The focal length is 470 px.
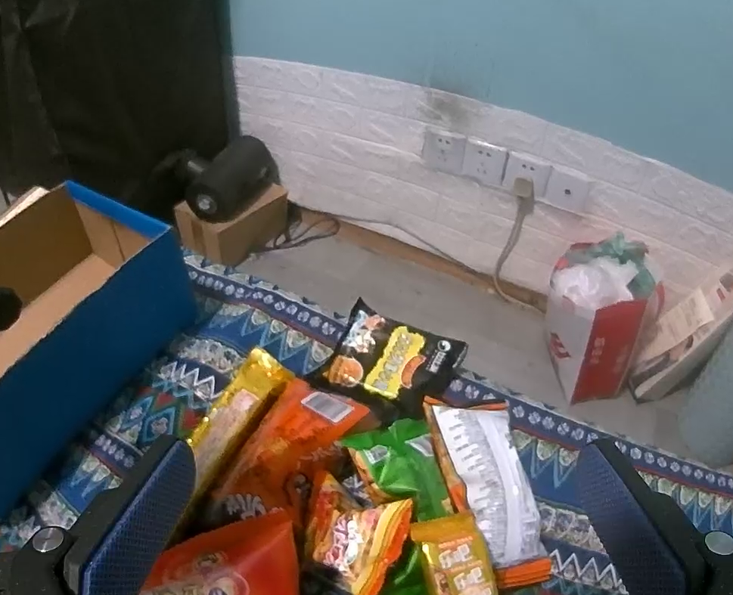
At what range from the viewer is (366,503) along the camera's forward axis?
1.033 ft

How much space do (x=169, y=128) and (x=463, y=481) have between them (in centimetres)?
94.2

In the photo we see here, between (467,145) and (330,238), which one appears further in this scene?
(330,238)

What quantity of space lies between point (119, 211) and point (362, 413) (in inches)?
12.45

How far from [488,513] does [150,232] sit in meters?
0.376

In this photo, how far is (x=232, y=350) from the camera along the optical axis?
0.411 m

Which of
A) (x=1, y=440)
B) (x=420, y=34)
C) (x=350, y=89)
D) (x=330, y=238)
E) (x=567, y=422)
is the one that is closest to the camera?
(x=1, y=440)

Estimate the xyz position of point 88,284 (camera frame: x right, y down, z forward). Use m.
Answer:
(-0.339, -0.018, 0.498)

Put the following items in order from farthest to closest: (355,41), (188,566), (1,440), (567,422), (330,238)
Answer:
(330,238) > (355,41) > (567,422) > (1,440) > (188,566)

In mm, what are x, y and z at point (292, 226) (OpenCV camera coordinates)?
(-189, -181, 1173)

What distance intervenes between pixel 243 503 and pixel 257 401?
0.100 metres

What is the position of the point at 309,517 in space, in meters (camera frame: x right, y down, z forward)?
(-0.040, 0.150, 0.292)

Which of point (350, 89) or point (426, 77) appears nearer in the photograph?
point (426, 77)

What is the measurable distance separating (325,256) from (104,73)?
648 millimetres

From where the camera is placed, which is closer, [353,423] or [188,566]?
[188,566]

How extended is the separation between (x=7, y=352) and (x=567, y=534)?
601 mm

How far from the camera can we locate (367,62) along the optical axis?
33.17 inches

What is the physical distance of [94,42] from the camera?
655mm

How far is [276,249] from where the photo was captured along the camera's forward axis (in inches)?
43.81

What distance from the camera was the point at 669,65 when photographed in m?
0.564

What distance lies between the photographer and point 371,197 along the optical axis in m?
1.052

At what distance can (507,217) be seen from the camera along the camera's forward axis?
0.906 m

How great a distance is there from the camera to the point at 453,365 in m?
0.383
